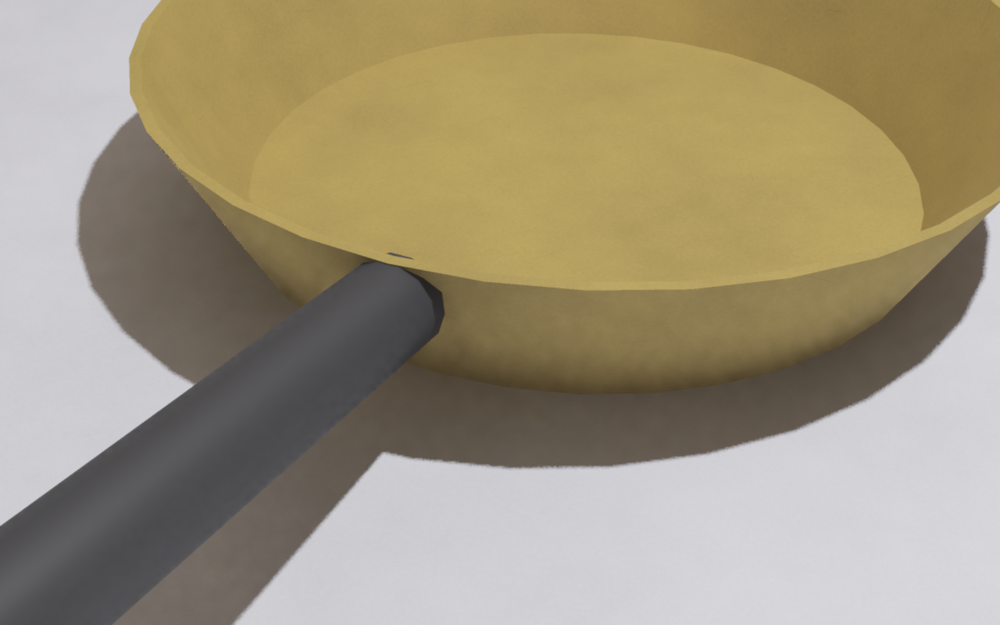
Question: depth from camera for the surface at (57, 479)
Tell me briefly.
Answer: Estimated at 32.3 centimetres.

Question: what is distance of the surface at (123, 62) to the camera
Tell me briefly.
Answer: It's roughly 49.0 centimetres from the lens.

Question: How far from the camera would you say the surface at (263, 402) is? Tell me briefly.
Answer: The depth is 25.9 centimetres.

Question: Need depth of the surface at (641, 279) from the camera. Tell me briefly.
Answer: It's roughly 38.1 centimetres from the lens.

Question: Find the depth of the surface at (836, 236). Tell me briefly.
Answer: I'd say 39.9 centimetres.

Question: does the surface at (614, 187) sit closer to the lens than the surface at (315, 373) does
Return a boolean.
Answer: false

